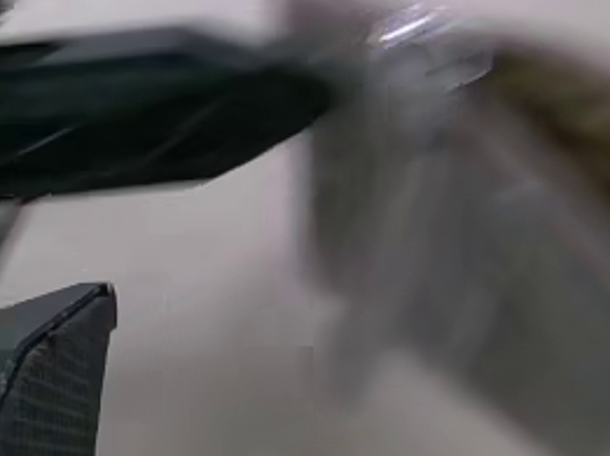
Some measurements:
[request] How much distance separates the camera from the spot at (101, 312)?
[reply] 101 mm
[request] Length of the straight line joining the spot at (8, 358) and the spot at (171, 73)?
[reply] 92 mm
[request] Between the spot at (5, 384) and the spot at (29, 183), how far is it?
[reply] 100 mm
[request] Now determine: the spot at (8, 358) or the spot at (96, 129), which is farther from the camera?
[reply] the spot at (96, 129)
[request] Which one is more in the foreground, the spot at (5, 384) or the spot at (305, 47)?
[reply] the spot at (5, 384)
